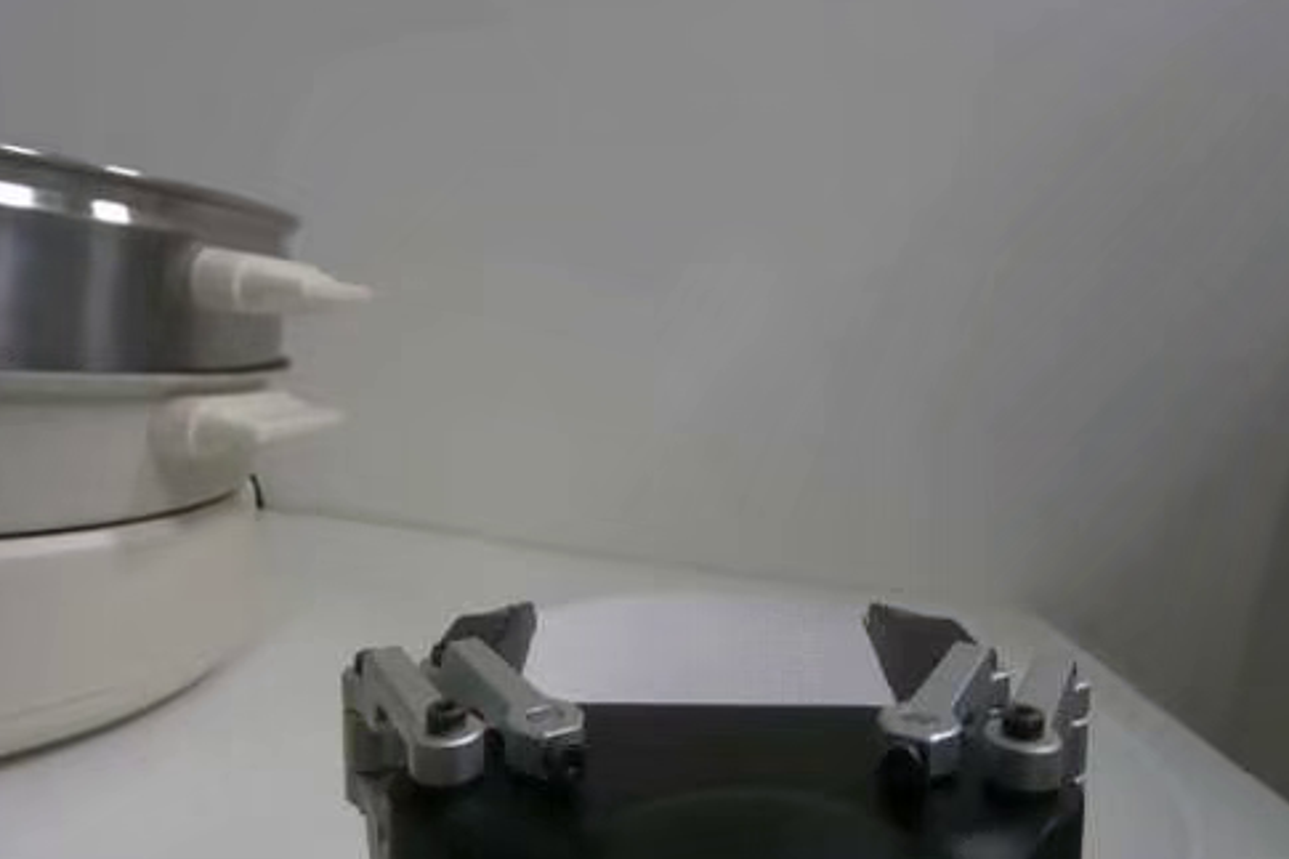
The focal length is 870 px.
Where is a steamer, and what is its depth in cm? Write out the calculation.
Location: (19, 493)
Edges: (86, 163), (86, 732)
Span in pixels = 732 - 163 = 569 px
Real span ≈ 21.8 cm
Depth = focal length × real span / span in pixels = 870 × 21.8 / 569 = 33.3 cm
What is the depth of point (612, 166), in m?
0.695
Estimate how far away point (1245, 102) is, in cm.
70.3
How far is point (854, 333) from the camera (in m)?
0.719
